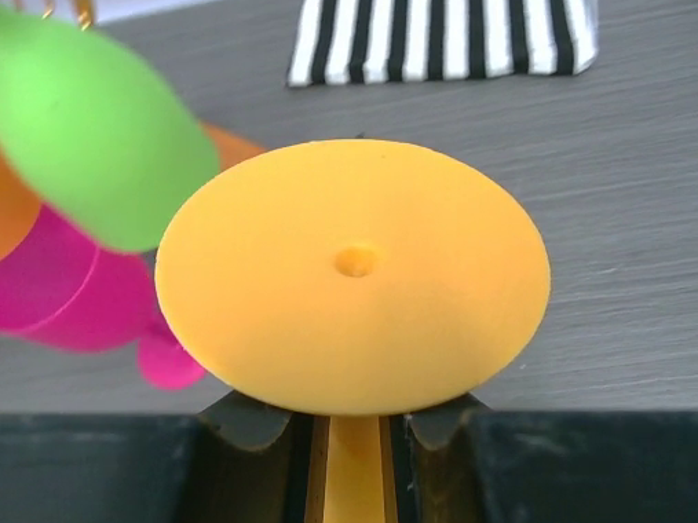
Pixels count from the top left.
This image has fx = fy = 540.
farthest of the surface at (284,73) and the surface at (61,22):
The surface at (284,73)
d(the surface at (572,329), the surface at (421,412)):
0.34 m
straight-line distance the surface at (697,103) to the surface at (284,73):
0.38 m
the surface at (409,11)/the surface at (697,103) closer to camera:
The surface at (697,103)
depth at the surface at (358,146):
0.13 m
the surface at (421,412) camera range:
0.08 m
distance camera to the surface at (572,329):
0.38 m
